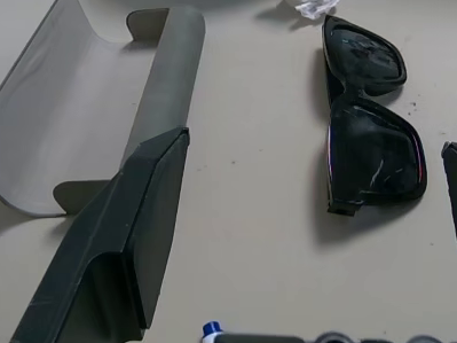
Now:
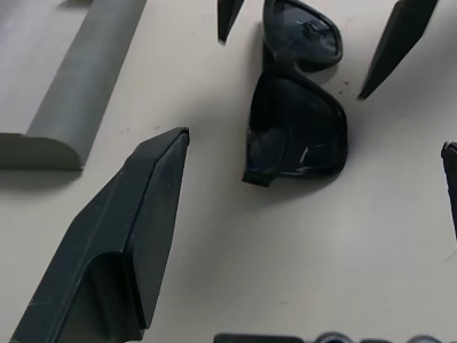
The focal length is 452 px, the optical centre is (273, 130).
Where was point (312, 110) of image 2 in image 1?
[386, 135]
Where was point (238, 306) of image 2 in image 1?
hidden
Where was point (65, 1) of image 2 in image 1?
[128, 44]
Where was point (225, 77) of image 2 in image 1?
[291, 107]
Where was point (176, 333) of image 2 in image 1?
out of view
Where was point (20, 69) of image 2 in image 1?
[95, 114]
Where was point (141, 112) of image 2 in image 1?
[215, 149]
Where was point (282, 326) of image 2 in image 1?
out of view
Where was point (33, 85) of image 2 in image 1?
[109, 129]
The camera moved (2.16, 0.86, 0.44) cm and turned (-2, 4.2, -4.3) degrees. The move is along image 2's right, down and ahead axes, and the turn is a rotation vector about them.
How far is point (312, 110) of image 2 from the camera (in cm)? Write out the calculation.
Same point in image 1: (386, 135)
Lens distortion: small
Without the rotation = (386, 135) rotated by (2, -4.2, 4.3) degrees = (351, 126)
Parallax in x = 351 - 312 = 39 px
Pixels from centre = 351 - 273 = 78 px
Depth = (focal length * move right - pixels from centre * move ahead) / parallax = (452 * 2.16 - 78 * 0.44) / 39 = (976.32 - 34.32) / 39 = 942 / 39 = 24.2 cm
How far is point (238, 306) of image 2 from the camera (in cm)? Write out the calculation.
Same point in image 1: hidden, so can't triangulate
Depth by eye: about 18.5 cm
